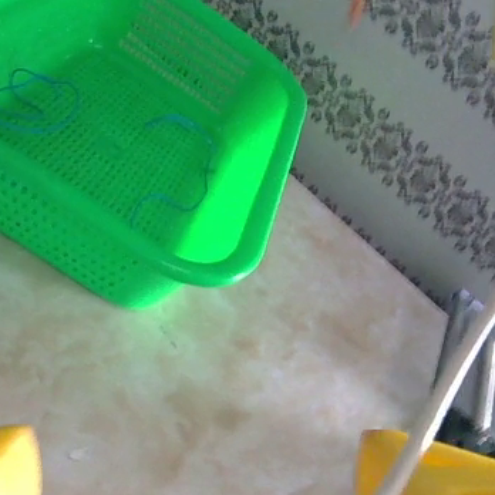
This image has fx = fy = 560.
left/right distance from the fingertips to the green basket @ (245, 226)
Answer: right: 0.034 metres
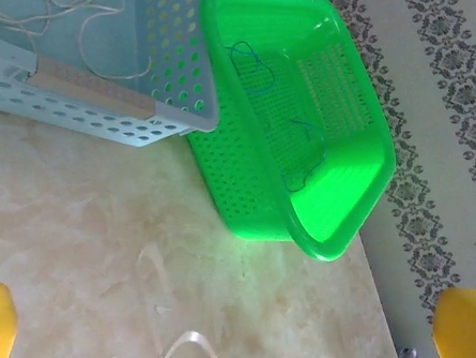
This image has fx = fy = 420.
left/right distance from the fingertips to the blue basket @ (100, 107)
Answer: left: 0.073 metres
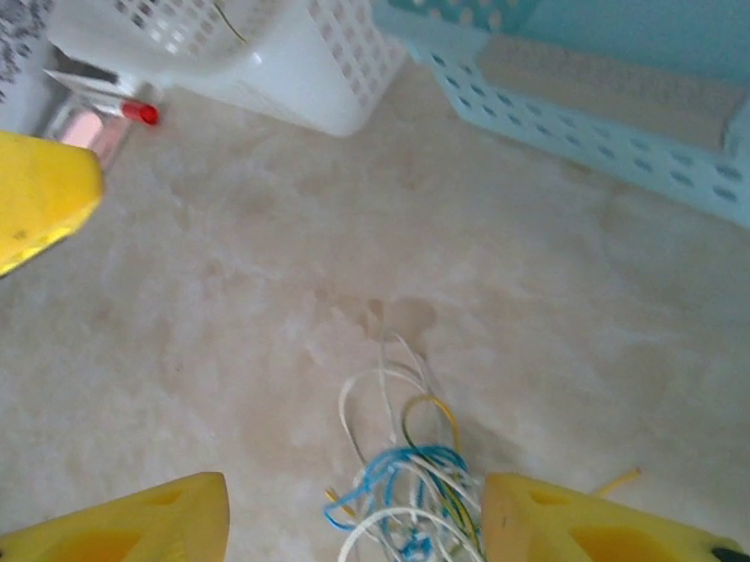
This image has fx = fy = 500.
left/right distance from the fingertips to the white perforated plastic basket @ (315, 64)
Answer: left: 0.017 metres
